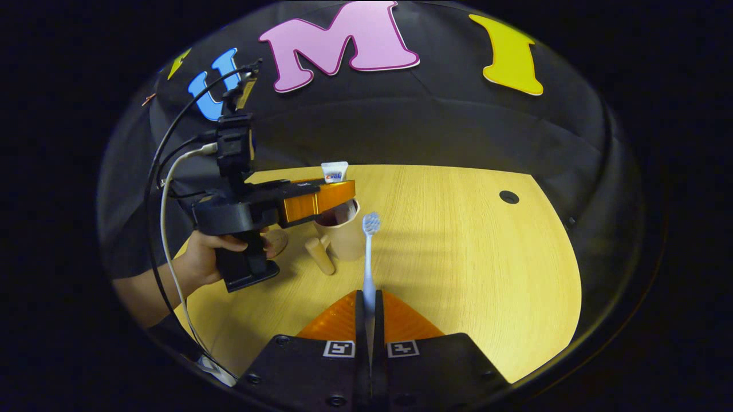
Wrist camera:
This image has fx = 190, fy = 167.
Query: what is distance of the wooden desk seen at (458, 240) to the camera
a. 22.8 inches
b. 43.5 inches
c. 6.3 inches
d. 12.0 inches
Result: d. 12.0 inches
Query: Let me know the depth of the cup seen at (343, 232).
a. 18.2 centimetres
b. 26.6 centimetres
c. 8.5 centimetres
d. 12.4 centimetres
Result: b. 26.6 centimetres
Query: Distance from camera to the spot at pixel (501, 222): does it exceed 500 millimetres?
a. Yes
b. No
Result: b. No
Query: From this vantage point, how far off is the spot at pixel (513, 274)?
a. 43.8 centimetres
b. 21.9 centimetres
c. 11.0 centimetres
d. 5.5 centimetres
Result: b. 21.9 centimetres
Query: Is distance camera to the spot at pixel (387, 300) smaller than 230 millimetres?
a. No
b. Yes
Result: b. Yes
